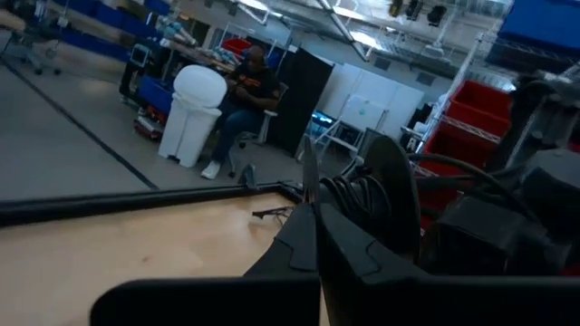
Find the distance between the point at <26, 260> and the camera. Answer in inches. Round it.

Approx. 10 in

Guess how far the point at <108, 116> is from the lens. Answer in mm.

Approx. 3140 mm

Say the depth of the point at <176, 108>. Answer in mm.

Approx. 2629 mm

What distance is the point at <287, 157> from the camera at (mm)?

Approx. 4315 mm

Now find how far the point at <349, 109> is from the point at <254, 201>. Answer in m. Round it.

Approx. 4.24 m

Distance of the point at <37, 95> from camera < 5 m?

Yes

